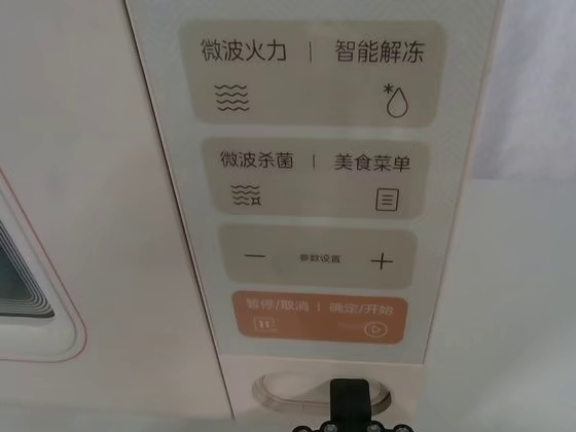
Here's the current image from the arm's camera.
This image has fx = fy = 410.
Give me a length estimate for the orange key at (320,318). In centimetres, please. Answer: 5.9 centimetres
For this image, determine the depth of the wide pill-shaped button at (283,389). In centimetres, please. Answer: 16.7 centimetres
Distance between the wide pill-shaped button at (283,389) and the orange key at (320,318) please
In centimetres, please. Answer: 4.8 centimetres
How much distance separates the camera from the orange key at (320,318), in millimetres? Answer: 139 millimetres
